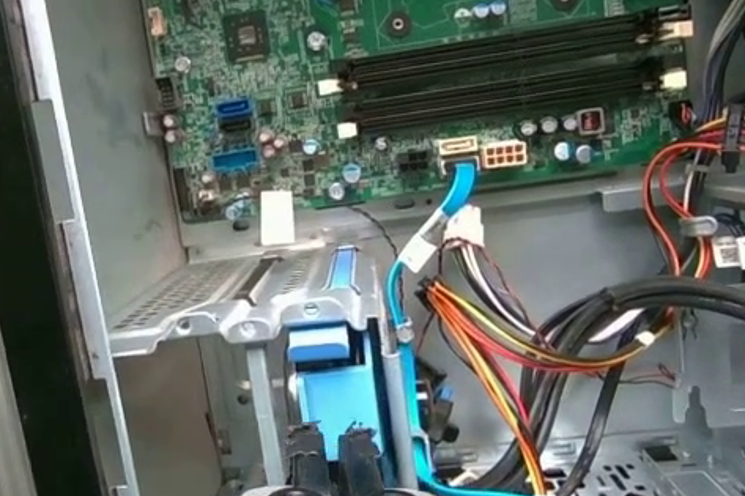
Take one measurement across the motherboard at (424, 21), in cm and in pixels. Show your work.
Physical size ≈ 24.4 cm
Opposite edges: (147, 32), (687, 12)
Size in pixels = √((687 − 147)² + (32 − 12)²) = 540 px
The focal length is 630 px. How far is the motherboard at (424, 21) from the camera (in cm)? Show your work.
Distance = focal length × physical size / size in pixels = 630 × 24.4 / 540 = 28.5 cm
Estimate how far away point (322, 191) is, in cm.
30.9
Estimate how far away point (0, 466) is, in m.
0.377
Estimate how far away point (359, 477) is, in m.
0.137
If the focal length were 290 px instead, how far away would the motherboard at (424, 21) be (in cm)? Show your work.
Distance = focal length × physical size / size in pixels = 290 × 24.4 / 540 = 13.1 cm
